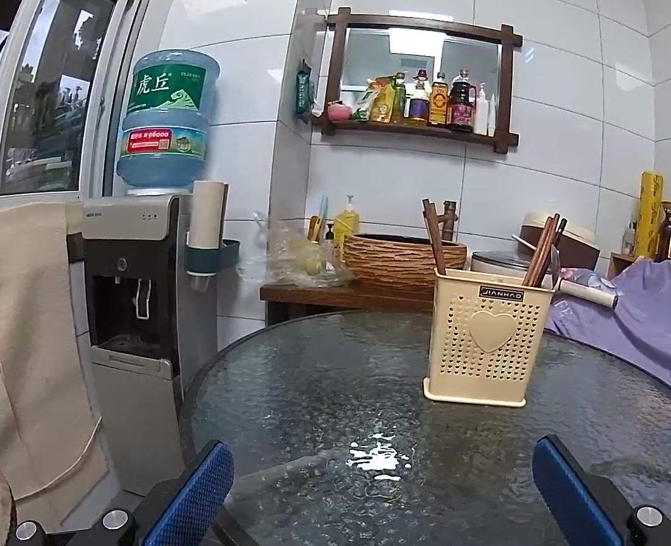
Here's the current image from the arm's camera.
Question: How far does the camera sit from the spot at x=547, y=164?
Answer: The camera is 50.5 in from the spot at x=547, y=164.

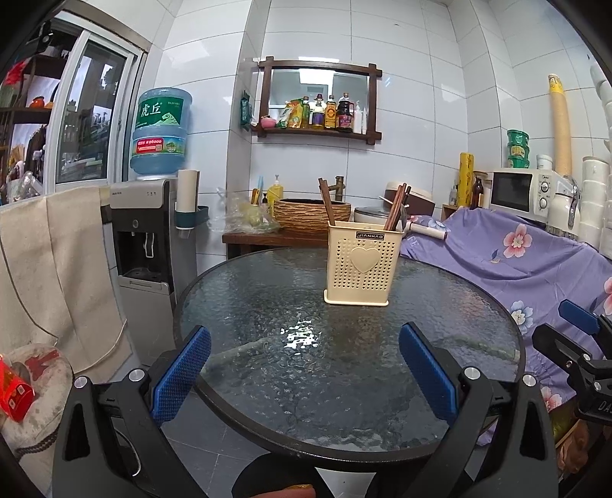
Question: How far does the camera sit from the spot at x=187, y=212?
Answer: The camera is 32.3 in from the spot at x=187, y=212.

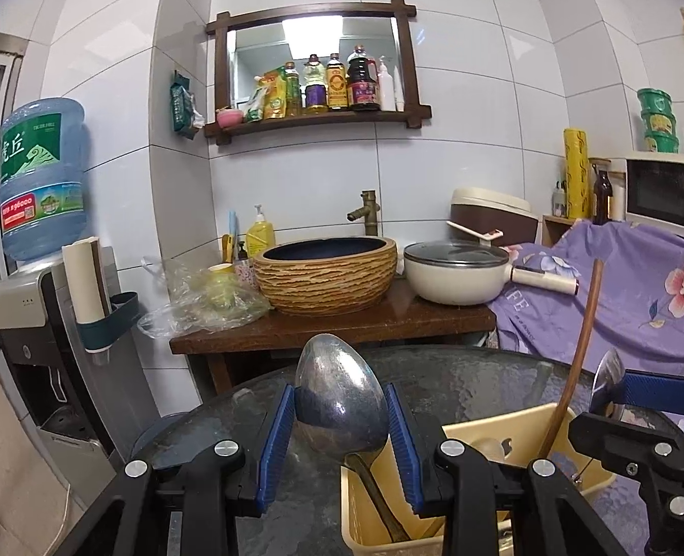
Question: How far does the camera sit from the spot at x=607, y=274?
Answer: The camera is 26.0 in from the spot at x=607, y=274.

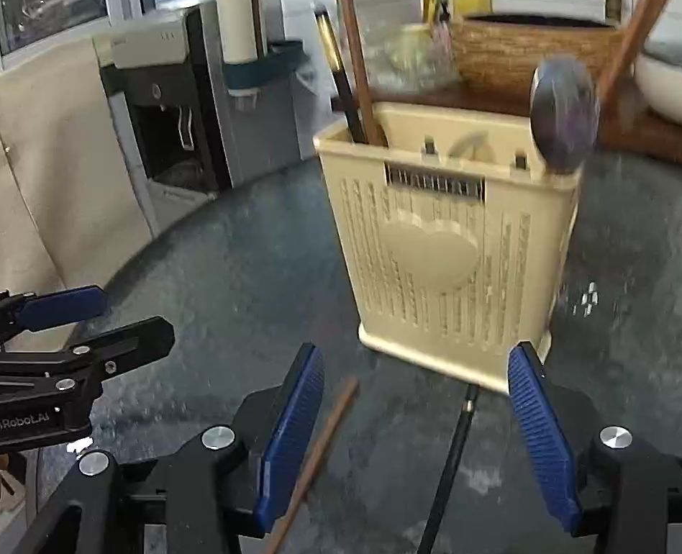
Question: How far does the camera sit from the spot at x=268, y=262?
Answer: The camera is 17.1 in from the spot at x=268, y=262.

